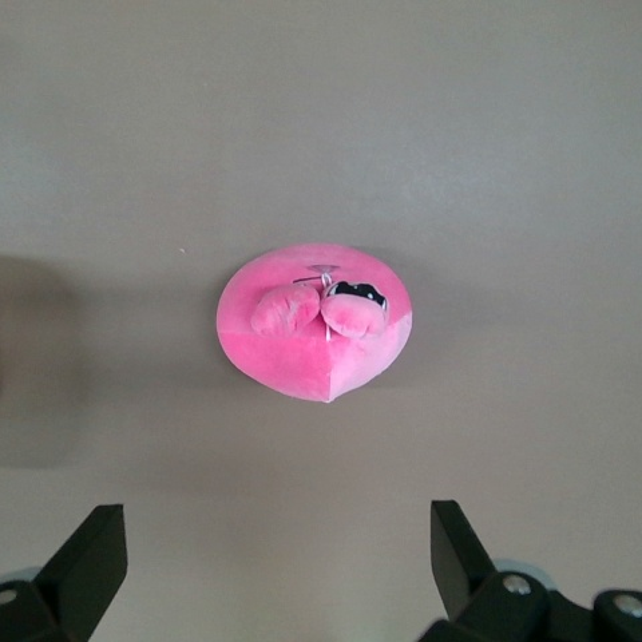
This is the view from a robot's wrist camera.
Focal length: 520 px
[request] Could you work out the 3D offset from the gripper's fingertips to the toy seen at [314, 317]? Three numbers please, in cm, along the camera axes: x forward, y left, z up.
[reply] [23.8, -1.2, 6.4]
